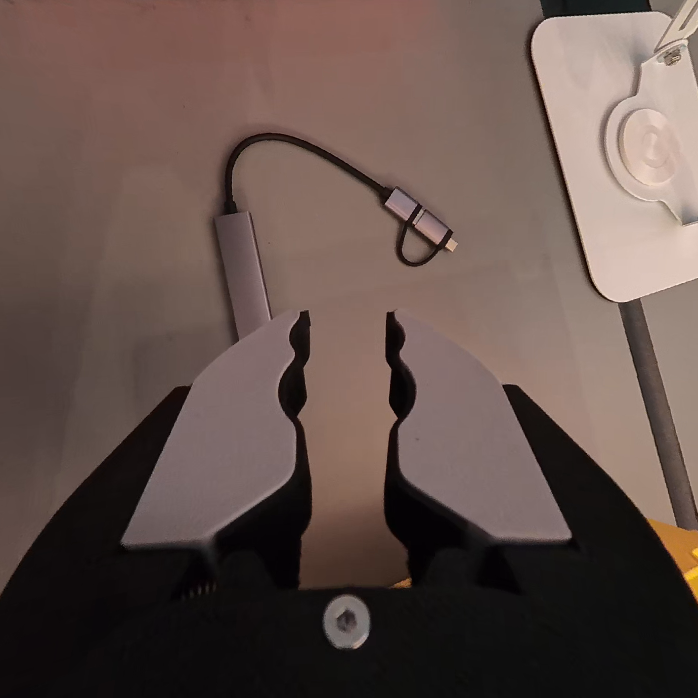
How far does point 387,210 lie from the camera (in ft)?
0.88

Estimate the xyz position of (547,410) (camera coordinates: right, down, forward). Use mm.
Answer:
(145, 44, 299)

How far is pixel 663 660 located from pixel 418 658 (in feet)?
0.10

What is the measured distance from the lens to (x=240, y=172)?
0.24 m

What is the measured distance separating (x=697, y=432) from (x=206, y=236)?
16.10 inches

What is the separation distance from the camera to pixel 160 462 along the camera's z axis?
0.08 metres

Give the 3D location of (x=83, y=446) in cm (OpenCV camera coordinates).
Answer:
(-14.1, 5.1, 21.9)

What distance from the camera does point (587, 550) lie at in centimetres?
6.3

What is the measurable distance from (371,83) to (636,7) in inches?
10.27

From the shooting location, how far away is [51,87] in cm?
21.7

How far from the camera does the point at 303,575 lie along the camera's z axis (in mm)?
248

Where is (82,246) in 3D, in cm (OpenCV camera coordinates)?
(-14.5, -5.7, 22.0)

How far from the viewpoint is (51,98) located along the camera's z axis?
21.7cm

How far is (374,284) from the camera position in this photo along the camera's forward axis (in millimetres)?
265

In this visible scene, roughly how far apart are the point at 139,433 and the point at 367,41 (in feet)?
0.97

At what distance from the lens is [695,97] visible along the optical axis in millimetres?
341
